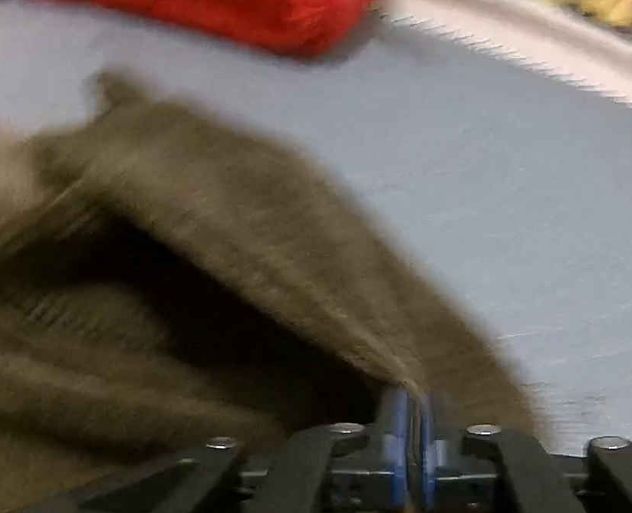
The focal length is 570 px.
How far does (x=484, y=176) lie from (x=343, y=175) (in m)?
0.162

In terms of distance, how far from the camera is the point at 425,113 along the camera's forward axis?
0.696 meters

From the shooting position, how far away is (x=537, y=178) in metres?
0.605

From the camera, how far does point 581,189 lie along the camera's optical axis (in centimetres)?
61.2

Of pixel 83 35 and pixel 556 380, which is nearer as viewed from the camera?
pixel 556 380

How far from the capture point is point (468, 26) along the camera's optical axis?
114.8 centimetres

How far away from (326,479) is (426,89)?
77.1cm

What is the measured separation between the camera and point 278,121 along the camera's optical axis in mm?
575

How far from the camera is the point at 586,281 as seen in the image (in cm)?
44.0

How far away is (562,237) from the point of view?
49.5 cm

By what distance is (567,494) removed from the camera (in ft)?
0.224

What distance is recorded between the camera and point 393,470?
0.087m

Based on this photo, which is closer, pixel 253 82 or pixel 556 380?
pixel 556 380

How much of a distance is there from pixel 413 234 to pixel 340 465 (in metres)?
0.365

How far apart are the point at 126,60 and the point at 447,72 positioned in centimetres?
52.2

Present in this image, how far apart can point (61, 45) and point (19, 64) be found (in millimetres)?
89

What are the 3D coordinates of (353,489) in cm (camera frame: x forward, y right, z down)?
(8.7, 0.5, 3.7)

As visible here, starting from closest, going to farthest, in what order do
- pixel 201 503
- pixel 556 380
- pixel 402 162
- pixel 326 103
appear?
pixel 201 503 → pixel 556 380 → pixel 402 162 → pixel 326 103

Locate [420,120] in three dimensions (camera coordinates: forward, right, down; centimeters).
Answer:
(67.0, 12.2, -16.4)

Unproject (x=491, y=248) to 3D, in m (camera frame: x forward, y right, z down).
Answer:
(0.453, 0.142, -0.007)

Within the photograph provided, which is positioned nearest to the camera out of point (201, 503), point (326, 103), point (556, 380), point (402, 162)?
point (201, 503)

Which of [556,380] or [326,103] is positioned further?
[326,103]

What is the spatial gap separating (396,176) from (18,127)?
353mm
